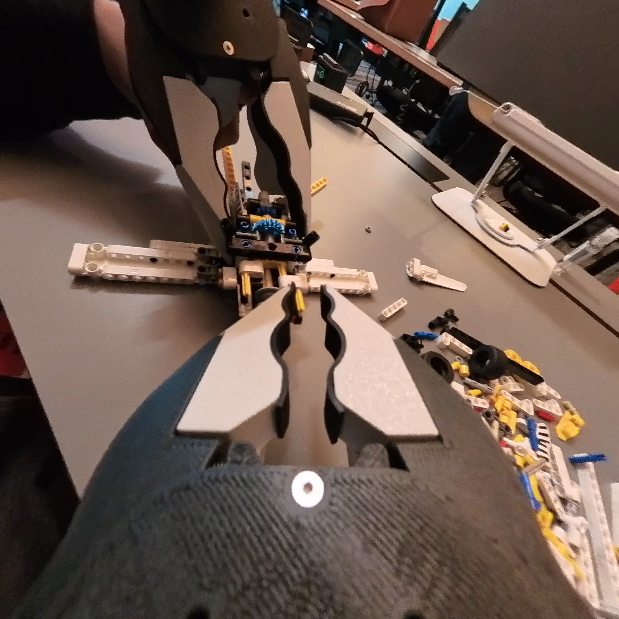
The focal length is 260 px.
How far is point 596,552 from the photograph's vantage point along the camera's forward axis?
0.177 m

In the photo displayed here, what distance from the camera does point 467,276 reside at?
0.343 metres

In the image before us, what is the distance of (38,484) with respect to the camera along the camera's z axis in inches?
6.54

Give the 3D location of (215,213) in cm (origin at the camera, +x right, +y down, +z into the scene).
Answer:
(-5.7, -5.8, 15.7)

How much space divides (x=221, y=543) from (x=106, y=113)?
296 mm

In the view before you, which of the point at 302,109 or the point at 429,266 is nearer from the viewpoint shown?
the point at 302,109

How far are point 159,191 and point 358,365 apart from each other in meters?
0.252

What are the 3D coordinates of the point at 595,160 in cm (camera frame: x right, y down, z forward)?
(32.3, -16.8, 29.3)

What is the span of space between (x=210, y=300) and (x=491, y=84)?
455mm

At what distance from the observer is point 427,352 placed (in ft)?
0.777

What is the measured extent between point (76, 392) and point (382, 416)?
0.511 ft

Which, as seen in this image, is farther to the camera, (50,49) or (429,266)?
(429,266)

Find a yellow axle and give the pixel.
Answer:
(299,303)

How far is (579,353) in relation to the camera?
0.327m

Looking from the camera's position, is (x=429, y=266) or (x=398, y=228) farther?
(x=398, y=228)

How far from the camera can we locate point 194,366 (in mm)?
82

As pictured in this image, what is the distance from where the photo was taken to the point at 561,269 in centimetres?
45.5

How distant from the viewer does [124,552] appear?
0.138 feet
